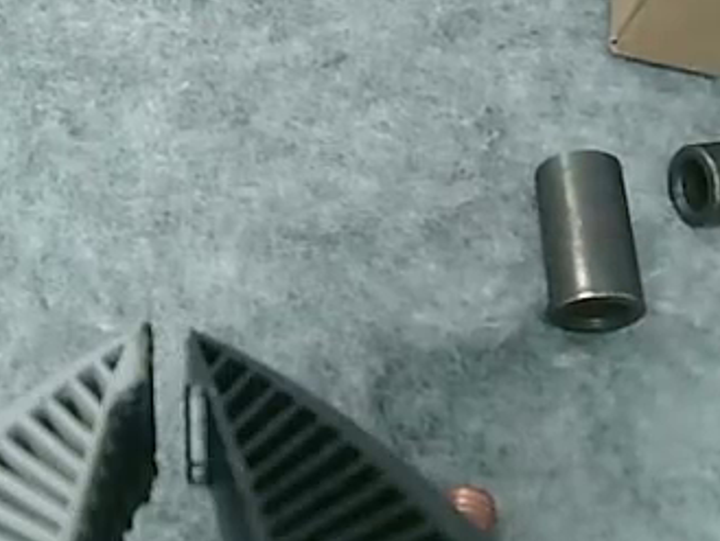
How far does pixel x=289, y=259 lie from the point of view of this shot (mm)?
=> Roughly 200mm
What's the front-to-back distance from pixel x=51, y=426 to pixel x=375, y=358, relative to the camera (mm)?
=> Roughly 89mm
Camera-to-pixel x=62, y=288 range (mm)?
=> Roughly 190mm
Could you estimate how far pixel x=84, y=104 is from the camera (mm)?
=> Roughly 210mm
Pixel x=182, y=266: less than 100mm from camera?
=> Nope
In this photo, does pixel x=694, y=463 lie less than 80mm from the point the shot was taken from?
=> Nope
For the log: distance between pixel x=289, y=259 and pixel x=51, y=426 (mm)?
=> Roughly 99mm
What distance separates pixel x=694, y=463 from pixel x=62, y=288 (mm)?
=> Roughly 125mm
